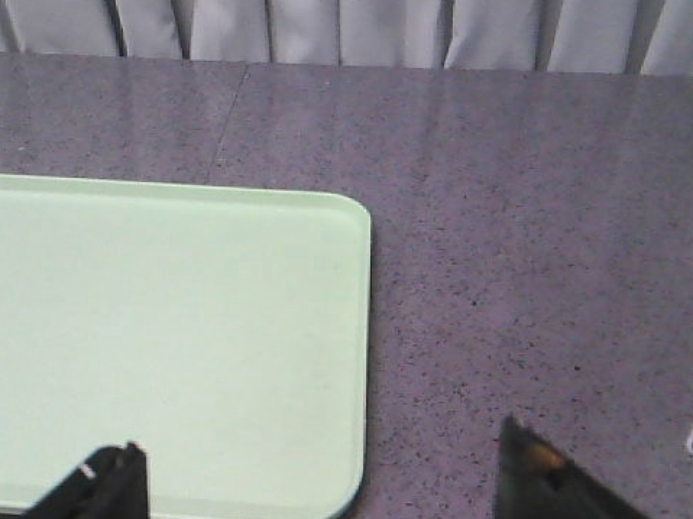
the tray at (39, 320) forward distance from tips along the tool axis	11 inches
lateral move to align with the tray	6 inches to the left
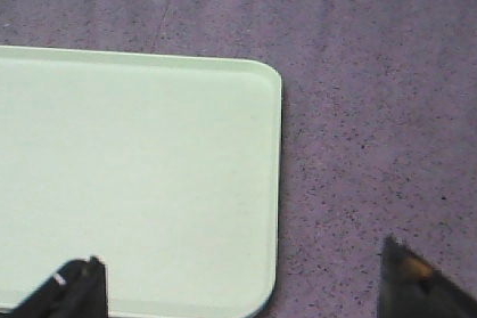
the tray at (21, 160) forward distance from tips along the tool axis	11 inches
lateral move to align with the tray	6 inches to the left
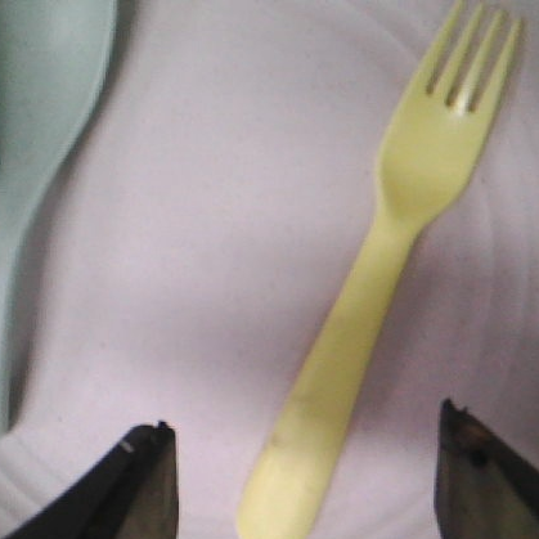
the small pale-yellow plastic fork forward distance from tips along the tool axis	3 inches
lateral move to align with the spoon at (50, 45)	3 inches to the left
